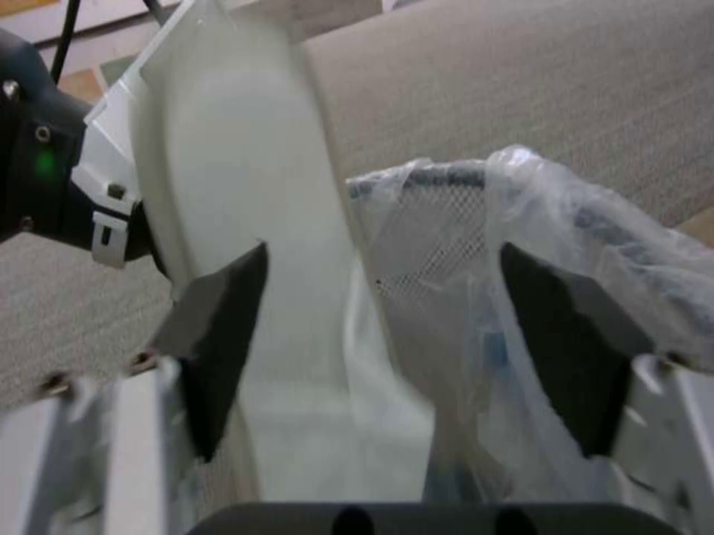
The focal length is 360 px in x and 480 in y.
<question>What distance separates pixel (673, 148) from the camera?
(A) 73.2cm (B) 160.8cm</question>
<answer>A</answer>
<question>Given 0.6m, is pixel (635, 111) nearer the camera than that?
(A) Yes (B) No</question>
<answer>B</answer>
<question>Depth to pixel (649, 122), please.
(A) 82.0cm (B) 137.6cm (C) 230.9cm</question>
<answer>A</answer>
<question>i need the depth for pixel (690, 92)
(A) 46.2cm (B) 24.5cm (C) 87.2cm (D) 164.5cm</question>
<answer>C</answer>
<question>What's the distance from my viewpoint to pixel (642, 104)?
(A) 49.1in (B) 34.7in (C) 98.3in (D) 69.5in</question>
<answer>B</answer>
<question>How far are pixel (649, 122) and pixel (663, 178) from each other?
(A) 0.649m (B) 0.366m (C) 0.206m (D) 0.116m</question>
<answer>C</answer>
